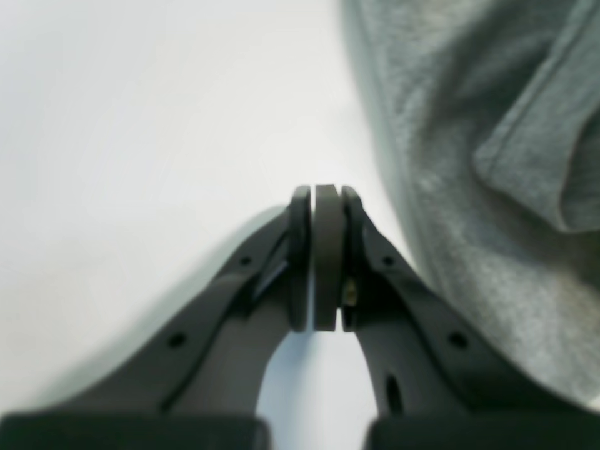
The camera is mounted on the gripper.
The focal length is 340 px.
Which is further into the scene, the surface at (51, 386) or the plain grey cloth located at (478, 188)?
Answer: The plain grey cloth located at (478, 188)
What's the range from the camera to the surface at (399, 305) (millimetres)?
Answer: ~72 millimetres
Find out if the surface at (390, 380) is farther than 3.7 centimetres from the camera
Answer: Yes
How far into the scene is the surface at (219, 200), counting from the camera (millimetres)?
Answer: ~116 millimetres
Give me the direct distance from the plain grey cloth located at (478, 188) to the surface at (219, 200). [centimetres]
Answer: ~10.3 centimetres
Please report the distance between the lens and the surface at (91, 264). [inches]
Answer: ~4.2 inches
